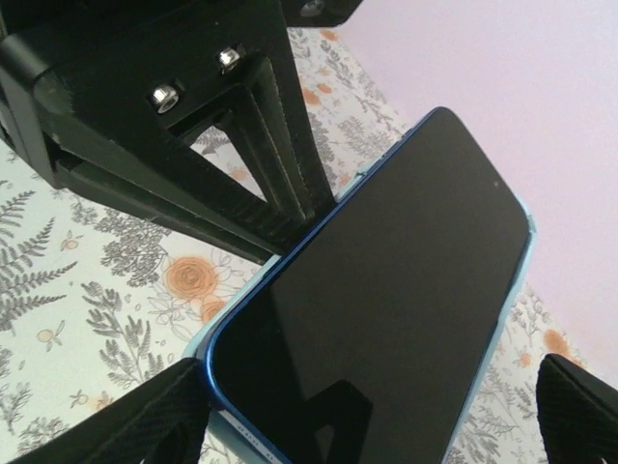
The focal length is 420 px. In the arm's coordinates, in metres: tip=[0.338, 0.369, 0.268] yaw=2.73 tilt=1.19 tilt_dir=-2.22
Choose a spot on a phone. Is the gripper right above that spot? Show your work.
Phone: at (344, 355)
Spot straight below the gripper: (357, 395)
Gap right in the picture ≈ -0.005 m
Gap up in the picture ≈ 0.009 m
Picture right, in the arm's axes = (cos(yaw), sin(yaw)) = (cos(2.73), sin(2.73)) = (-0.916, 0.400)
Picture up, in the arm's axes = (-sin(yaw), cos(yaw)) = (-0.400, -0.916)
Move = gap right × picture right + gap up × picture up = -0.005 × (-0.916, 0.400) + 0.009 × (-0.400, -0.916) = (0.001, -0.010) m
New position = tip + move = (0.338, 0.369) + (0.001, -0.010) = (0.339, 0.359) m
Distance to move = √(0.001² + (-0.010)²) = 0.010 m
Lined up (within 0.02 m)? 0.010 < 0.02, so yes
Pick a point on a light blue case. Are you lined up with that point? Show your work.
Light blue case: at (219, 427)
Spot straight below the gripper: (357, 395)
Gap right in the picture ≈ -0.030 m
Gap up in the picture ≈ -0.010 m
Picture right, in the arm's axes = (cos(yaw), sin(yaw)) = (cos(2.73), sin(2.73)) = (-0.916, 0.400)
Picture up, in the arm's axes = (-sin(yaw), cos(yaw)) = (-0.400, -0.916)
Move = gap right × picture right + gap up × picture up = -0.030 × (-0.916, 0.400) + (-0.010) × (-0.400, -0.916) = (0.031, -0.003) m
New position = tip + move = (0.338, 0.369) + (0.031, -0.003) = (0.369, 0.366) m
Distance to move = √(0.031² + (-0.003)²) = 0.031 m
Lined up (within 0.02 m)? 0.031 ≥ 0.02, so no
